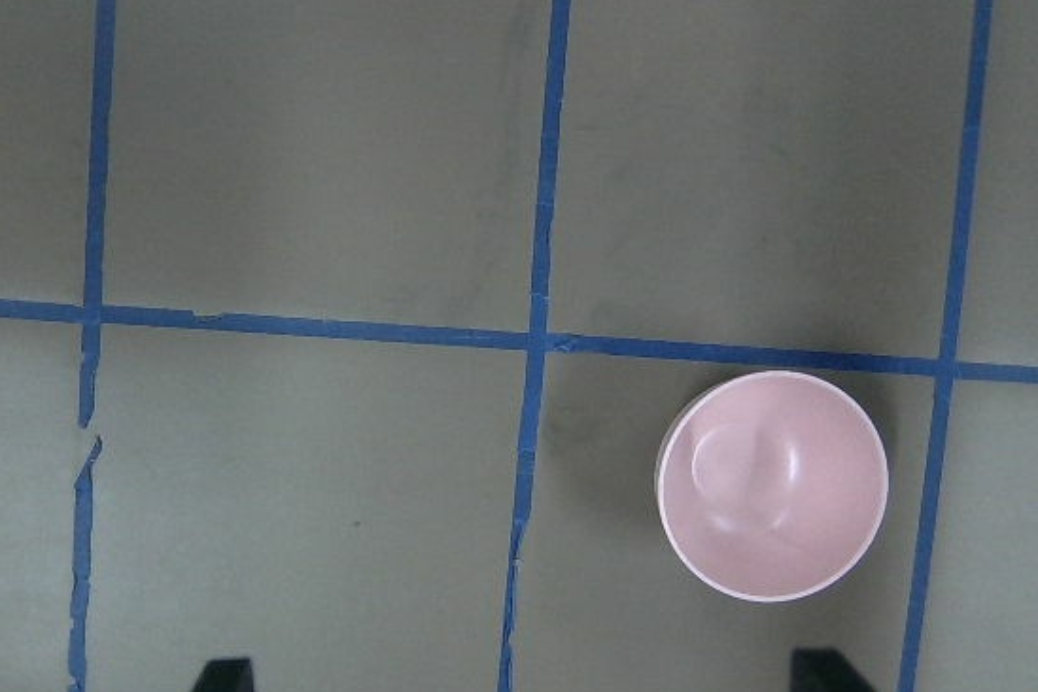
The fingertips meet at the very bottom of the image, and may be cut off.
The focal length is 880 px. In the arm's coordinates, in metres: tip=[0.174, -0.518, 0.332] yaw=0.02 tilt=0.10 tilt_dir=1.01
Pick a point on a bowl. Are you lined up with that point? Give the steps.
Bowl: pixel (774, 469)
Where the gripper would land: (448, 449)
Error right in the image: about 0.184 m
Error up in the image: about -0.017 m
Image right, in the arm's axes = (cos(yaw), sin(yaw)) = (cos(0.02), sin(0.02)) = (1.000, 0.020)
Image up, in the arm's axes = (-sin(yaw), cos(yaw)) = (-0.020, 1.000)
Move = error right * image right + error up * image up = 0.184 * (1.000, 0.020) + (-0.017) * (-0.020, 1.000) = (0.184, -0.013) m
Target = tip + move = (0.174, -0.518) + (0.184, -0.013) = (0.358, -0.531) m
Length of the move = sqrt(0.184^2 + (-0.013)^2) = 0.184 m
Lined up (within 0.02 m)? 0.184 >= 0.02, so no
